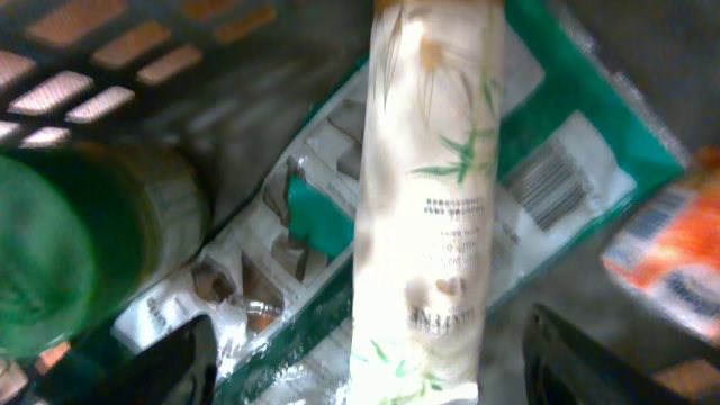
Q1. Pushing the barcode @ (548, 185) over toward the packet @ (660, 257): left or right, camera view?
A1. Right.

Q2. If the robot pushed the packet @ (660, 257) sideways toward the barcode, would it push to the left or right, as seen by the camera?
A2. Left.

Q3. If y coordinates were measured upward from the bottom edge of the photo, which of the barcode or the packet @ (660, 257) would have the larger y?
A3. The barcode.

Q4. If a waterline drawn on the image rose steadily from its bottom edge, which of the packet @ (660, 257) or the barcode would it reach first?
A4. The packet.

